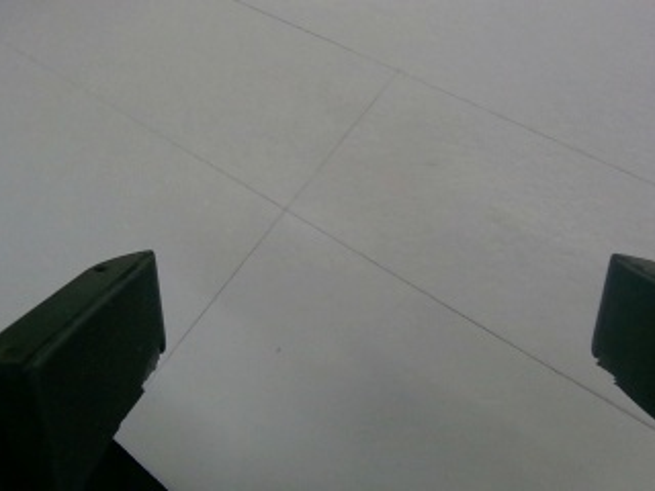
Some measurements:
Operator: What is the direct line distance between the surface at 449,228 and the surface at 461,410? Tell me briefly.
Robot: About 72 millimeters.
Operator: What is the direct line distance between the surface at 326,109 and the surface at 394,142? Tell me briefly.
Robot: About 38 millimeters.
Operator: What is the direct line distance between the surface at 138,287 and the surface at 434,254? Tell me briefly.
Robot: About 128 millimeters.
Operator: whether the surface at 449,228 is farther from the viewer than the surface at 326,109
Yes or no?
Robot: No.
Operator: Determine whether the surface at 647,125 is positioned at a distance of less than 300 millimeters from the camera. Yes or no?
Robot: Yes.
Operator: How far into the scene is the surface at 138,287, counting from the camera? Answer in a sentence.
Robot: Its depth is about 83 millimeters.
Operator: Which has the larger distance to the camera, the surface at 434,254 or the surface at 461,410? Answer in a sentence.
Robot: The surface at 434,254 is more distant.
